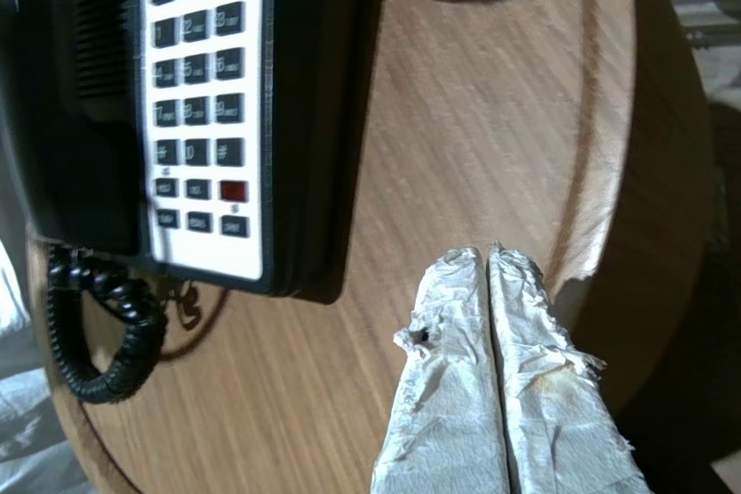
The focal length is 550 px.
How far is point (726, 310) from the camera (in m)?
0.667
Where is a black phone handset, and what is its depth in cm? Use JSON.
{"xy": [169, 87], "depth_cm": 20.9}
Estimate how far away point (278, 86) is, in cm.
18.0
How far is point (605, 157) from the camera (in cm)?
15.1
